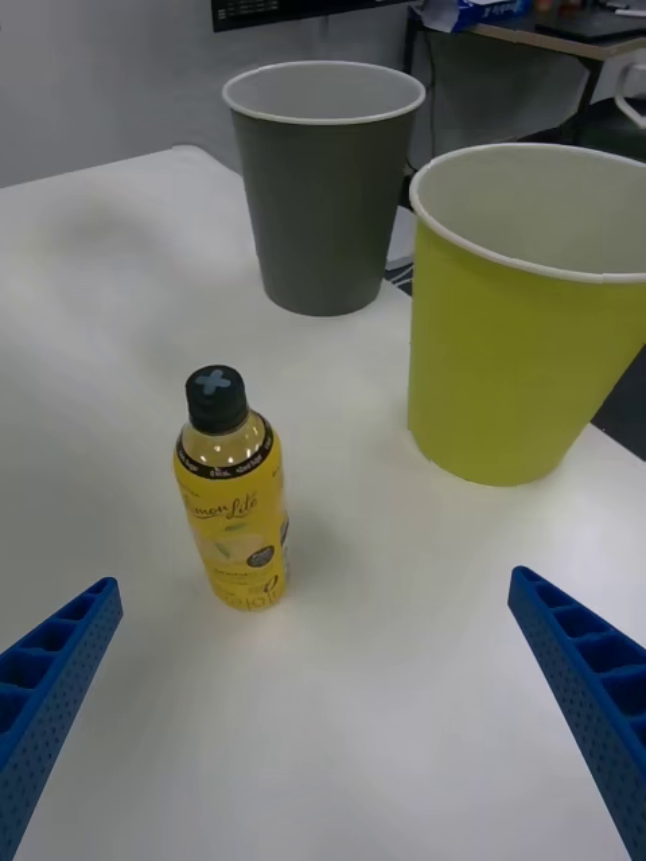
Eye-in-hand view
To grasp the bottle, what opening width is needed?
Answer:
6.0 centimetres
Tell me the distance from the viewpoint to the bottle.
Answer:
29.0 centimetres
